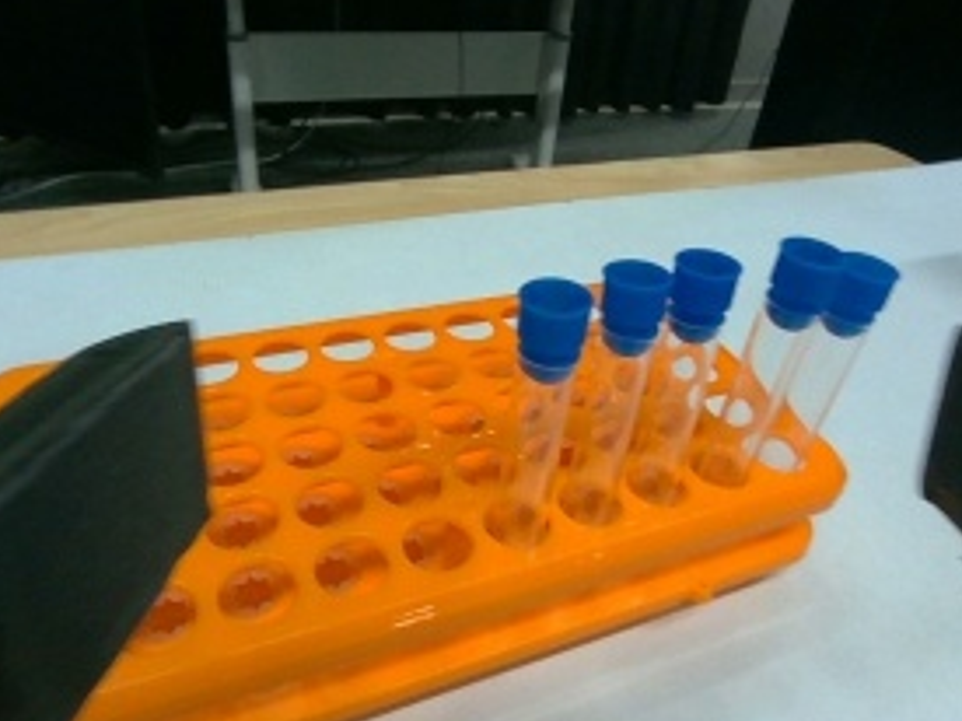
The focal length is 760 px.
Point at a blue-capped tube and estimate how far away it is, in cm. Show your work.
Location: (634, 281)
Endpoints: (587, 387), (642, 398)
Span in pixels = √((642 - 587)² + (398 - 387)²) = 56 px
True span ≈ 1.4 cm
Depth = focal length · true span / span in pixels = 760 · 1.4 / 56 = 19.0 cm
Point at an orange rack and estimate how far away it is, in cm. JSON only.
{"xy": [348, 600], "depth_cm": 18.1}
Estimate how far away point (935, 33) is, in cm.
121.9
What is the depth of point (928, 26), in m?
1.225
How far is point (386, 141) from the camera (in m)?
2.136
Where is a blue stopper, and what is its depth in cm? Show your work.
Location: (550, 299)
Endpoints: (554, 278), (554, 379)
Span in pixels = 379 - 278 = 101 px
True span ≈ 2.4 cm
Depth = focal length · true span / span in pixels = 760 · 2.4 / 101 = 18.1 cm
